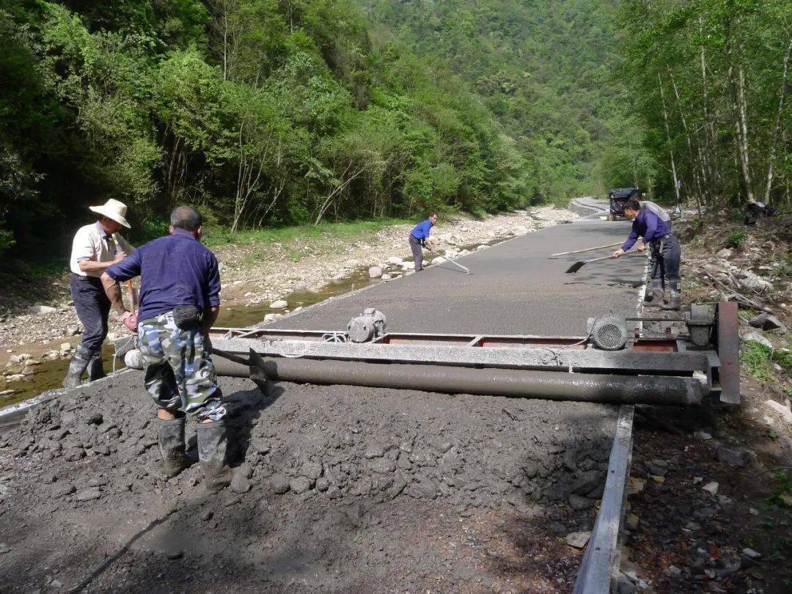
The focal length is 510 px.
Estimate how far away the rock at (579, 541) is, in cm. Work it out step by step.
Edge pixels: (565, 538), (589, 538)
True size ≈ 11.4 cm
Apparent size = 589 - 565 = 24 px
Depth = focal length · true size / apparent size = 510 · 11.4 / 24 = 242.2 cm
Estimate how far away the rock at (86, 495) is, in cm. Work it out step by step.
Edge pixels: (75, 498), (101, 492)
True size ≈ 15.4 cm
Apparent size = √((101 - 75)² + (498 - 492)²) = 27 px
Depth = focal length · true size / apparent size = 510 · 15.4 / 27 = 290.9 cm
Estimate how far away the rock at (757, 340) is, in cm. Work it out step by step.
Edge pixels: (743, 335), (772, 344)
True size ≈ 30.4 cm
Apparent size = √((772 - 743)² + (344 - 335)²) = 30 px
Depth = focal length · true size / apparent size = 510 · 30.4 / 30 = 516.8 cm
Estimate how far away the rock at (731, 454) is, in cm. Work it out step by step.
Edge pixels: (716, 452), (750, 458)
True size ≈ 20.8 cm
Apparent size = √((750 - 716)² + (458 - 452)²) = 35 px
Depth = focal length · true size / apparent size = 510 · 20.8 / 35 = 303.1 cm
